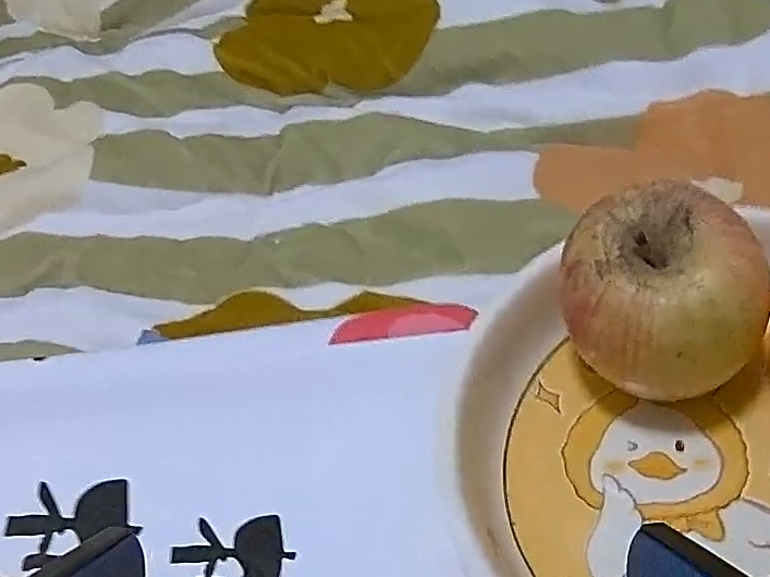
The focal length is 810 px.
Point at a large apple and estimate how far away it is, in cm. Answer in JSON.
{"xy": [665, 278], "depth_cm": 23.6}
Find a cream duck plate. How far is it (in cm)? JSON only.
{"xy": [557, 464], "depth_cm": 26.7}
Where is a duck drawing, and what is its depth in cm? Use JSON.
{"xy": [671, 464], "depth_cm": 25.8}
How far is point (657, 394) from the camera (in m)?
0.25
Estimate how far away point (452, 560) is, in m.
0.26
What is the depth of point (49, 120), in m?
0.82
